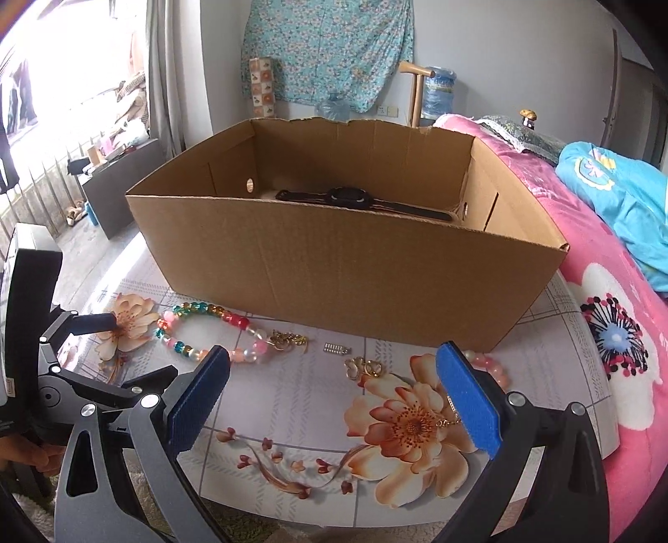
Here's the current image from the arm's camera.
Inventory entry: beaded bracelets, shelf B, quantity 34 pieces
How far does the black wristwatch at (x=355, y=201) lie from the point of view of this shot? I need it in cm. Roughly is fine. 33
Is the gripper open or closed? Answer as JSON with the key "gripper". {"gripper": "open"}
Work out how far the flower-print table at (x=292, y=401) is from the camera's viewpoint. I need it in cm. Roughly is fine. 17
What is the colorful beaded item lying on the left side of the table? A beaded bracelet
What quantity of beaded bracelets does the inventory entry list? The entry lists 34 pieces.
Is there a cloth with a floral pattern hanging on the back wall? Yes, there is.
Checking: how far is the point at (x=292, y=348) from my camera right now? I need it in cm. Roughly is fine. 20
